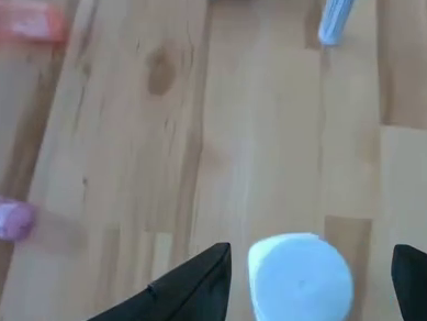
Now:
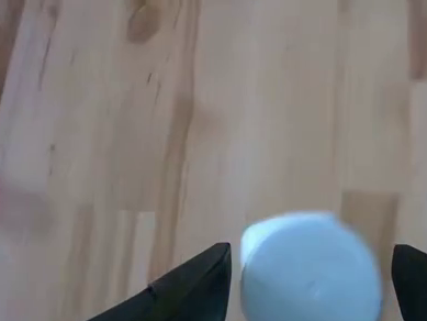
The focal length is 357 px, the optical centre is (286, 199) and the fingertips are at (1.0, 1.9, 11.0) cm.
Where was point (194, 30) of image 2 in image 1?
[203, 83]
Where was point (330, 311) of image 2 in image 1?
[314, 305]
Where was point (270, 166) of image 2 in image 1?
[266, 195]
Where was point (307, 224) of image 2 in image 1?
[302, 241]
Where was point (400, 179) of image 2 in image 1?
[371, 206]
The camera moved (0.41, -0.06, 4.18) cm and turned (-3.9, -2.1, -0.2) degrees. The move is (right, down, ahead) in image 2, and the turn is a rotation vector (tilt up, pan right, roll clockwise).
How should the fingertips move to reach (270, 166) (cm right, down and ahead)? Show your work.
In image 1: (266, 195)
Lens distortion: small
With the camera's turn undone = (266, 195) rotated by (3.9, 2.1, 0.2) degrees = (279, 171)
Shift in x = 279 − 270 = 9 px, too small to triangulate
Depth by eye ≈ 19.3 cm
Right of the camera = (x − centre x) × depth ÷ focal length = (270 − 286) × 19.3 ÷ 357 = -0.9 cm
Down from the camera = (y − centre y) × depth ÷ focal length = (166 − 199) × 19.3 ÷ 357 = -1.8 cm
Offset = (right, down, depth) − fingertips = (-0.9, -1.8, 19.3) − (1.0, 1.9, 11.0) = (-1.9, -3.7, 8.3) cm
Would closing now pinch that exact spot? no
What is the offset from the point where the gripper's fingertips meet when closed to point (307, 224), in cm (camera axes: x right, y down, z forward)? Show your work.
In image 1: (302, 241)
Lens distortion: small
With the camera's turn undone = (302, 241) rotated by (3.9, 2.1, 0.2) degrees = (315, 217)
Shift in x = 315 − 307 = 8 px, too small to triangulate
Depth by eye ≈ 9.8 cm
Right of the camera = (x − centre x) × depth ÷ focal length = (307 − 286) × 9.8 ÷ 357 = 0.6 cm
Down from the camera = (y − centre y) × depth ÷ focal length = (224 − 199) × 9.8 ÷ 357 = 0.7 cm
Offset = (right, down, depth) − fingertips = (0.6, 0.7, 9.8) − (1.0, 1.9, 11.0) = (-0.4, -1.2, -1.2) cm
Would closing now pinch that exact spot? maybe
